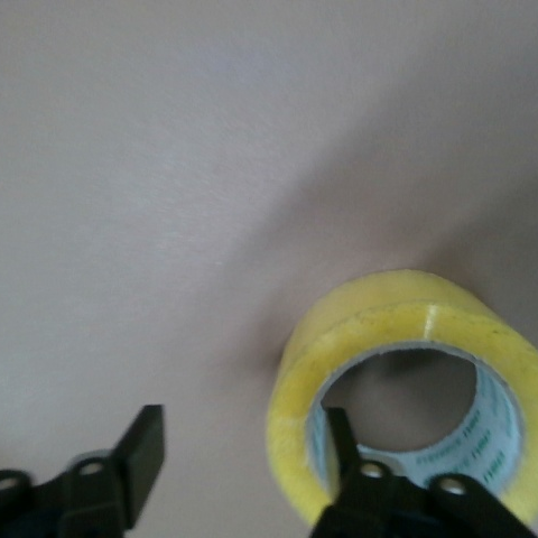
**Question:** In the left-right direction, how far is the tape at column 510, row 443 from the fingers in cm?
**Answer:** 10.4 right

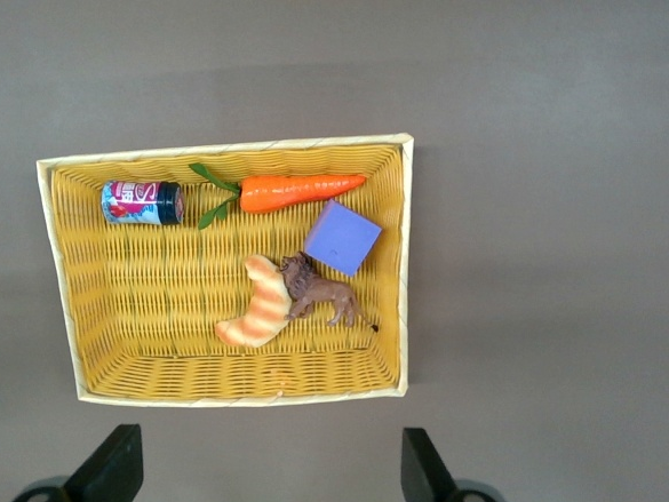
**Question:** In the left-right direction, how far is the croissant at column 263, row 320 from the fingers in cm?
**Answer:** 3.5 left

